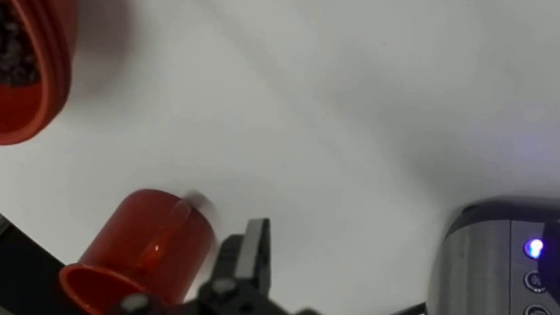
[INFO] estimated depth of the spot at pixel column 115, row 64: 32.0 centimetres
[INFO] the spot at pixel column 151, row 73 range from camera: 31.4 centimetres
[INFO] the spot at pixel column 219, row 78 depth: 29.7 centimetres
